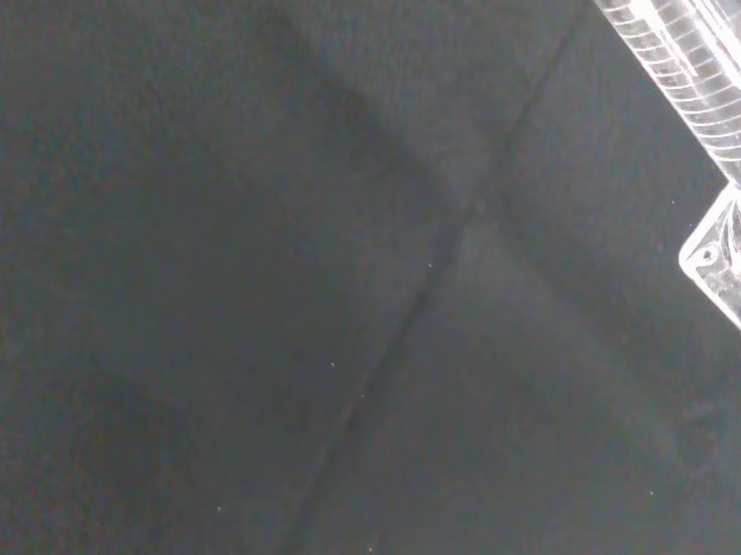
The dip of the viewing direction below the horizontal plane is 54°.
